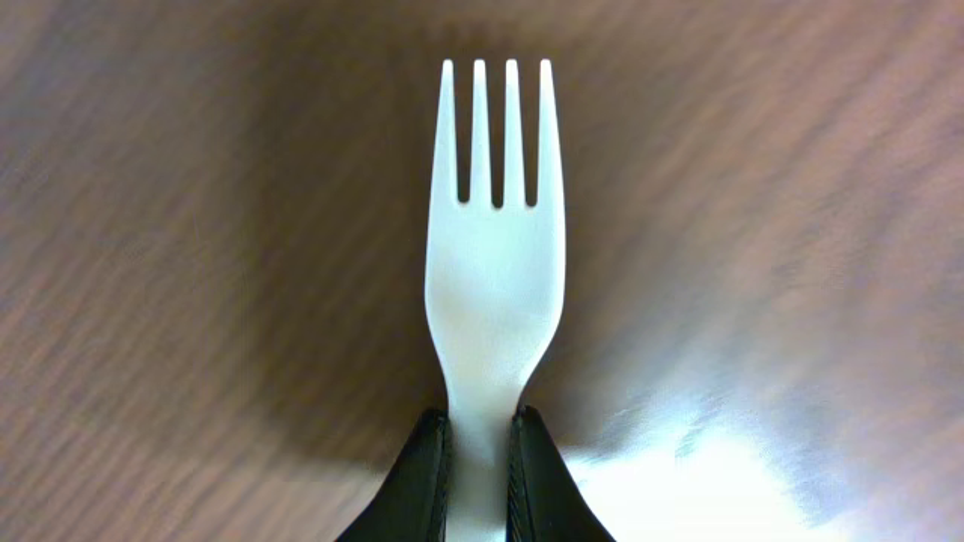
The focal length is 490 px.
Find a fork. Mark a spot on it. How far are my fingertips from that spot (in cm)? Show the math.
Where the fingertips would meet: at (476, 448), depth ~ 9.5 cm
Fork: at (497, 246), depth ~ 8.8 cm
Ahead = object depth - fingertip depth = 8.8 - 9.5 = -0.7 cm
Right of the fingertips ~ 0.4 cm
Down from the fingertips ~ -3.9 cm
Straight-line distance = sqrt(ahead**2 + right**2 + down**2) = sqrt((-0.7)**2 + 0.4**2 + (-3.9)**2) = 4.0 cm
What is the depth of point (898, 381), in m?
0.090
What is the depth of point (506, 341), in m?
0.088
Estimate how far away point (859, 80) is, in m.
0.085
